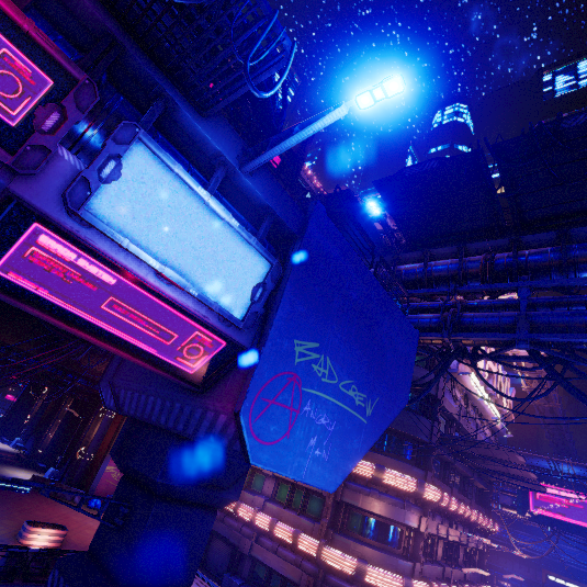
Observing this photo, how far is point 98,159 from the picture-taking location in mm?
4675

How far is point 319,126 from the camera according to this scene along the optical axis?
6152 mm

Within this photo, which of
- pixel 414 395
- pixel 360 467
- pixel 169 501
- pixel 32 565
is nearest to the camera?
pixel 169 501

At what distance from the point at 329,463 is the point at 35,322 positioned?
2918cm

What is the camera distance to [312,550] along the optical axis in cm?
1905

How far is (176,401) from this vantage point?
8.03m

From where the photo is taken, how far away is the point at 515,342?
13.3m

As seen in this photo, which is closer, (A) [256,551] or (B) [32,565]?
(B) [32,565]

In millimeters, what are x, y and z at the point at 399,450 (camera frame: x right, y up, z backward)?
(6457, -9619, -21639)

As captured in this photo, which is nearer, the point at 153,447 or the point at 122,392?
the point at 153,447

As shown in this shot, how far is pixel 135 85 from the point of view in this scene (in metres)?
6.05

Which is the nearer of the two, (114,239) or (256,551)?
(114,239)

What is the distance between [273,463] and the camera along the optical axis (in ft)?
23.2

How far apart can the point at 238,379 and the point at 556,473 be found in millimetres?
40011

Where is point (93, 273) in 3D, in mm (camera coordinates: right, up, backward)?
(-3090, 303, -5280)

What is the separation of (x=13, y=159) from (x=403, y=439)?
75.7 ft

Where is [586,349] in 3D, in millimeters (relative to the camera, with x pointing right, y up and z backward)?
(9834, -1897, -12284)

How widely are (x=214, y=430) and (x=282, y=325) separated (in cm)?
264

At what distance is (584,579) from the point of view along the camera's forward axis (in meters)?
45.9

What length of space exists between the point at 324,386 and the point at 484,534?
106 ft

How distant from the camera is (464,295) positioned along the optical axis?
15.8 m

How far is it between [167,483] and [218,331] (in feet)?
15.0

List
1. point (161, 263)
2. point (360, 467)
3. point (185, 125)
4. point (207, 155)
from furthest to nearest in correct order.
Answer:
1. point (360, 467)
2. point (207, 155)
3. point (185, 125)
4. point (161, 263)
